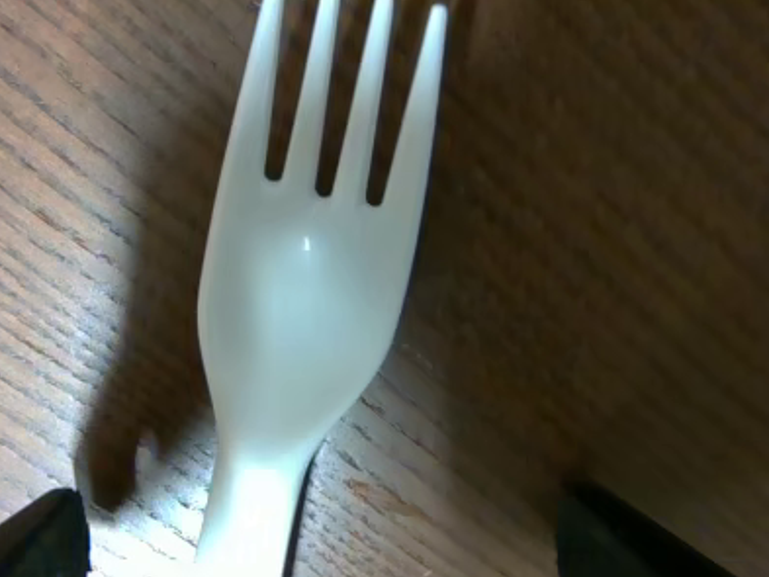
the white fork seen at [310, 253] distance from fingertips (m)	0.041
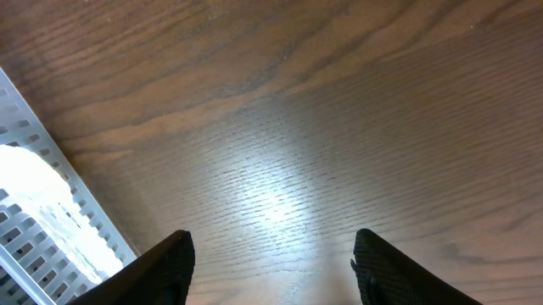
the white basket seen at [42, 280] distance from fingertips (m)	0.202
